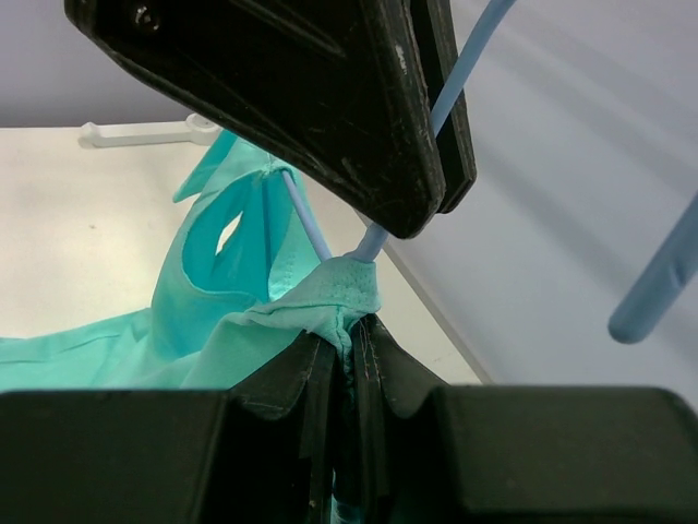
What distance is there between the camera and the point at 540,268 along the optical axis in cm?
55.8

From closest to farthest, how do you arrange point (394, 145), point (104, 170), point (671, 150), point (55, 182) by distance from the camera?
1. point (394, 145)
2. point (671, 150)
3. point (55, 182)
4. point (104, 170)

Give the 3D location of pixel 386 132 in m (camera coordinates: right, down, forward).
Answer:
(0.008, -0.025, 0.085)

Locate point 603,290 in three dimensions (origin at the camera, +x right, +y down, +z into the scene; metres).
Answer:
(0.303, 0.036, 0.499)

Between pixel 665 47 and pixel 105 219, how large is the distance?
0.676 metres

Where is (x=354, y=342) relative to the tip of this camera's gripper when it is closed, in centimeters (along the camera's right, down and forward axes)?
(0.3, 0.1, -3.7)

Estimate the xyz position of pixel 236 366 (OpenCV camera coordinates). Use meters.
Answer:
(-0.038, 0.037, 0.151)

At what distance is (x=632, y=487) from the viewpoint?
29mm

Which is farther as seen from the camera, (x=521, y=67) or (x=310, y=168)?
(x=521, y=67)

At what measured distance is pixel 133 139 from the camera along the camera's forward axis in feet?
2.284

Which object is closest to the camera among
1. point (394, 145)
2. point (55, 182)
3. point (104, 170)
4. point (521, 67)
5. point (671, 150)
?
point (394, 145)

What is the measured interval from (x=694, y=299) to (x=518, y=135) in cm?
26.8

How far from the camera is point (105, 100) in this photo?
706mm

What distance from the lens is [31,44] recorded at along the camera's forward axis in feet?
1.966

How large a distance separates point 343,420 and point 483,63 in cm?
59.4

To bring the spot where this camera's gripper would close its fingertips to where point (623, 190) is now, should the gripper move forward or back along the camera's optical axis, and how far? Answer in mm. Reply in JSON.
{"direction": "forward", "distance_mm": 317}

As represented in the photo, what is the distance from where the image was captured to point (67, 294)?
1.605ft

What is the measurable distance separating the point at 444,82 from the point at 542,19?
52.3cm

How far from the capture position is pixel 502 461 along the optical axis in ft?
0.098

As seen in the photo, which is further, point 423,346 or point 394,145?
point 423,346

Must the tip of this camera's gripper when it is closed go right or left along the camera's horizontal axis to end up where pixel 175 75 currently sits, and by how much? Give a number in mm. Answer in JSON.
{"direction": "left", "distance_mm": 38}

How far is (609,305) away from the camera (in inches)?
19.54

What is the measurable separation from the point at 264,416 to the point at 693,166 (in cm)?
52.1

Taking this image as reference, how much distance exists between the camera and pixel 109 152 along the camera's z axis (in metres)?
0.667

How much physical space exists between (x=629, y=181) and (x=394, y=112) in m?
0.484

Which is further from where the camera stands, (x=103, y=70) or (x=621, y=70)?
(x=103, y=70)

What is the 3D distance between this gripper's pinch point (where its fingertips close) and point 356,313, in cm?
3.4
